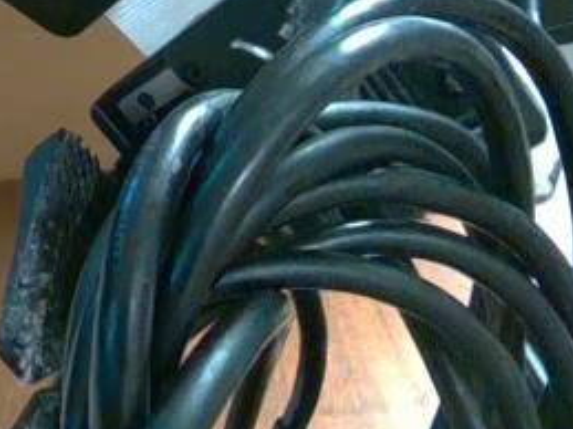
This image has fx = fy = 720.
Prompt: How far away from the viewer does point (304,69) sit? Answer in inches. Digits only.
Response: 3.2

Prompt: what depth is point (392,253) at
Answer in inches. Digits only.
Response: 3.8

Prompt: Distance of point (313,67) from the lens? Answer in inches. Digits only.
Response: 3.2

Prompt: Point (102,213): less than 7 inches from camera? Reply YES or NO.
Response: NO

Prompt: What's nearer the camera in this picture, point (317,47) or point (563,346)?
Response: point (317,47)

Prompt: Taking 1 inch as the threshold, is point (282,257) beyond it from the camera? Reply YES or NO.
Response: YES

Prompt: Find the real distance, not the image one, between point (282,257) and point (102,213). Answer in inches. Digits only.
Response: 5.7

